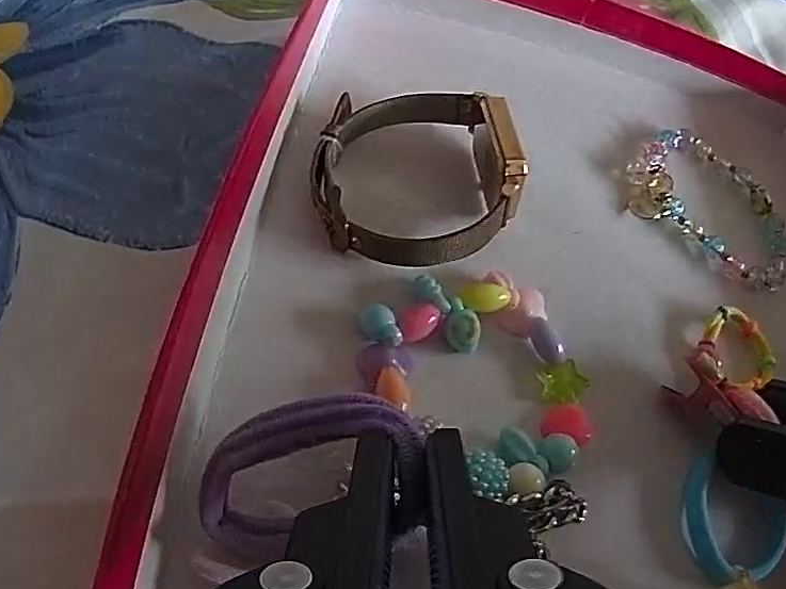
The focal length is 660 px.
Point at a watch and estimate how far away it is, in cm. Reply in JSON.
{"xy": [499, 157], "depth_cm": 17.7}
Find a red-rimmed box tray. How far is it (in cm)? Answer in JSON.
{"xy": [588, 75], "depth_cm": 24.3}
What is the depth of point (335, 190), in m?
0.17
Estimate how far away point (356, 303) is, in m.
0.16
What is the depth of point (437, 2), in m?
0.24
